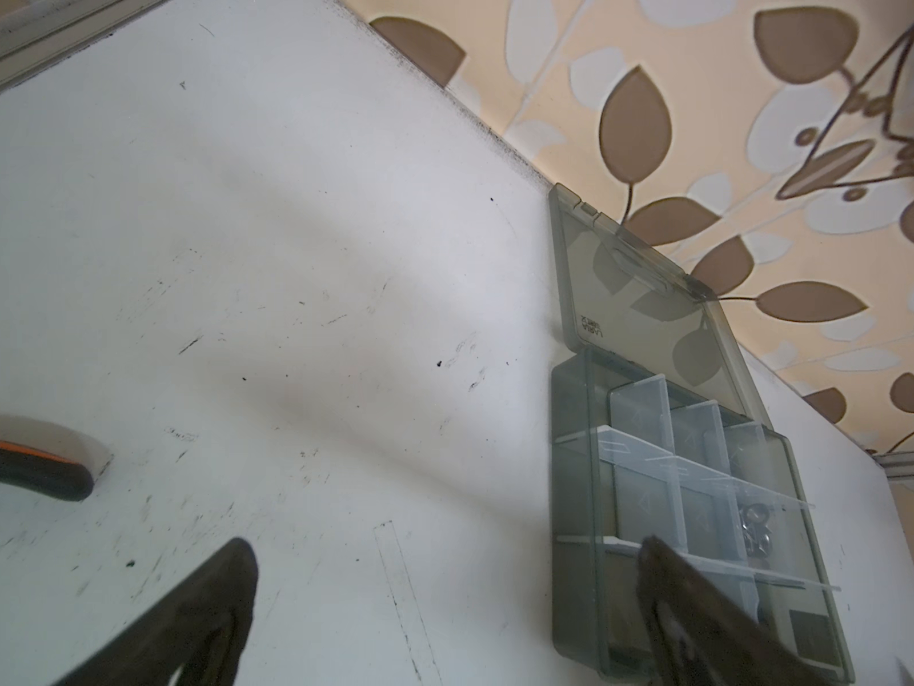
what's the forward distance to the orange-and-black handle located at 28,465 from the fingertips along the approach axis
51 mm
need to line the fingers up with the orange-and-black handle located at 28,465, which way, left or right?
left
